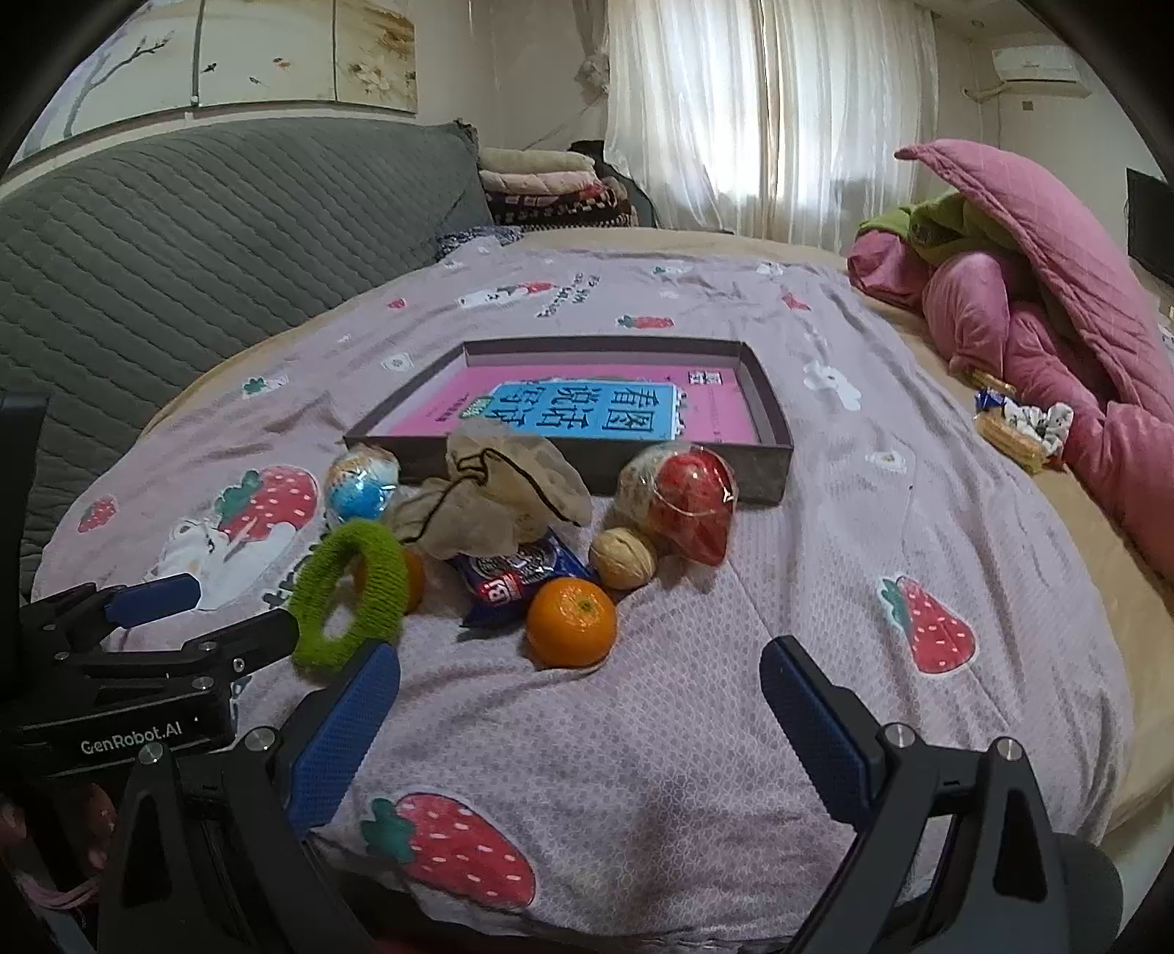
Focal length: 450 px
1. How wide should I open the fingers to get around the orange at (x=572, y=614)?
~3.8 cm
2. From where this photo was taken, how far away is the orange at (x=572, y=614)?
~18.5 cm
